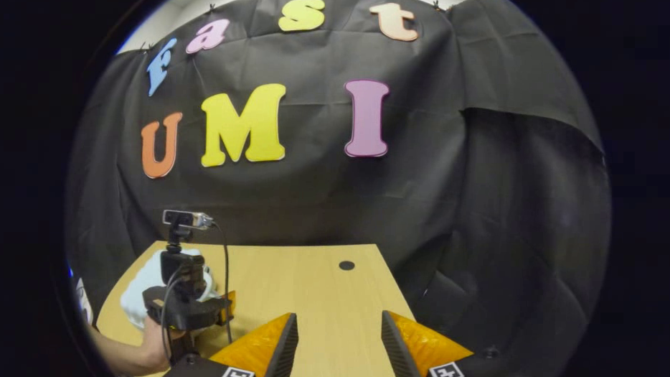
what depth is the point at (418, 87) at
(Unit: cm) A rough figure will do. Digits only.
82
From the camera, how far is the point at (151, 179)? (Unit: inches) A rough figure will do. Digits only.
31
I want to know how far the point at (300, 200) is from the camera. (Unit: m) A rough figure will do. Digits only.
0.88
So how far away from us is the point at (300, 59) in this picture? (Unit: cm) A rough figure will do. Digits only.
76
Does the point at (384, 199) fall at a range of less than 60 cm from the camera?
Nope.
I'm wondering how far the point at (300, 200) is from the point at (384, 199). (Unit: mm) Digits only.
326
